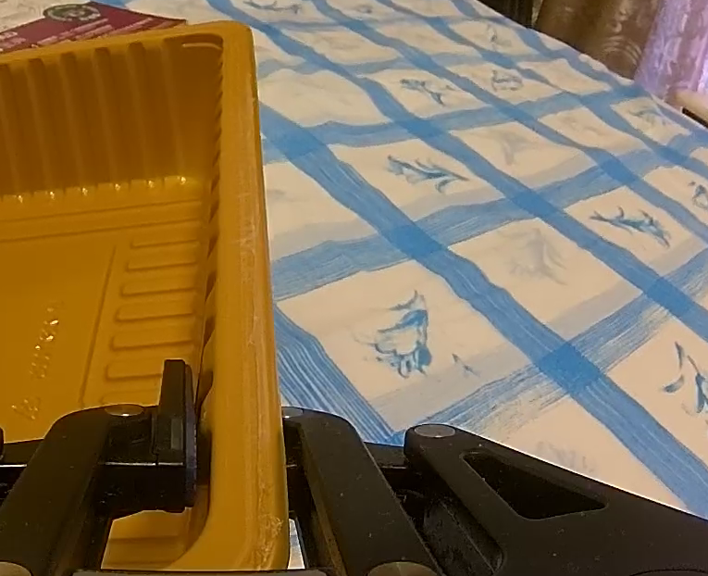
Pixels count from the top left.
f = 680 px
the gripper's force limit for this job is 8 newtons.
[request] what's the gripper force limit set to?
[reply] the gripper force limit is 8 newtons.
[request] Work out how far the yellow tray at (247,221) is from the camera's viewpoint.
[reply] 0.144 m
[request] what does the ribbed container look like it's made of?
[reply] probably molded plastic
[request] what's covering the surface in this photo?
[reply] it's covered with a white cloth that has blue crossing stripes and little blue flower designs.
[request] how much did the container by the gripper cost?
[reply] i can't tell what it cost just from a photo.
